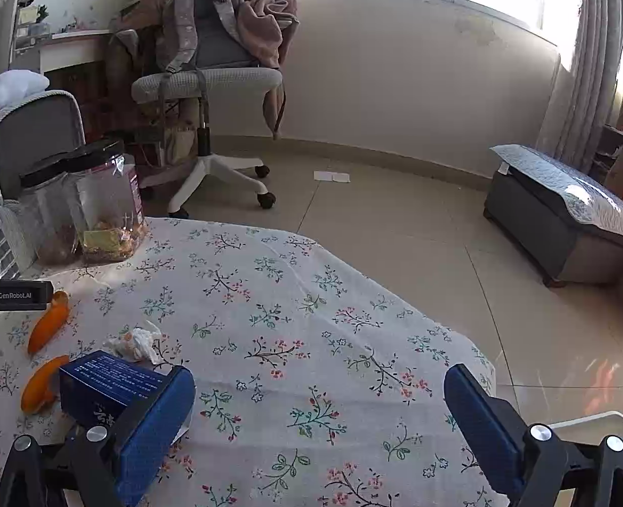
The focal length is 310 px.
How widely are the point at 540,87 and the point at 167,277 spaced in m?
1.929

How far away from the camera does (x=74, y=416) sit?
0.541 ft

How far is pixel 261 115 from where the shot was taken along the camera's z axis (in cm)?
163.4

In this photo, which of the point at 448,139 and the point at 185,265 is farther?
the point at 448,139

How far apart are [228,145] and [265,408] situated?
1.738m

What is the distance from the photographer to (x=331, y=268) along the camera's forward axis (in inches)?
16.34

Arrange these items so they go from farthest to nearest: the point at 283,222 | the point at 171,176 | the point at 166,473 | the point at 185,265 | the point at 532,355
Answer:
the point at 171,176 → the point at 283,222 → the point at 532,355 → the point at 185,265 → the point at 166,473

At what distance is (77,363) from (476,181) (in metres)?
1.866

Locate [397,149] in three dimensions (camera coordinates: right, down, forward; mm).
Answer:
(473, -588, 1610)

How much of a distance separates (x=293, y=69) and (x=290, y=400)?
1.673 m

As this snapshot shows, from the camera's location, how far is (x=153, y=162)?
4.893ft

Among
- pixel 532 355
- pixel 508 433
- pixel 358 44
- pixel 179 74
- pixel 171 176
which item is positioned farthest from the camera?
pixel 358 44

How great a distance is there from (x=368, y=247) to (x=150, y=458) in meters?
0.911

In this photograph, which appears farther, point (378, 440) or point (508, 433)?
point (378, 440)

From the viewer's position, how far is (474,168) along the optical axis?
156.0 centimetres

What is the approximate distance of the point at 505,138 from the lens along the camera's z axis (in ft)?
4.622

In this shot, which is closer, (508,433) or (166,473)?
(508,433)

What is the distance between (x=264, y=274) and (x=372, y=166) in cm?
141.2

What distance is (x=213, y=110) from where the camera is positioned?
5.413ft

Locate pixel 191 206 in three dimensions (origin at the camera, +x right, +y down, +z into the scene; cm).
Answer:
(-44.5, -18.1, 107.9)

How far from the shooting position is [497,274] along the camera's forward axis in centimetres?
88.6

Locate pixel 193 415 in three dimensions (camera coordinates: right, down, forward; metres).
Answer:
(-0.099, 0.130, 0.215)

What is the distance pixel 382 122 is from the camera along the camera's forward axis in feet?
5.071
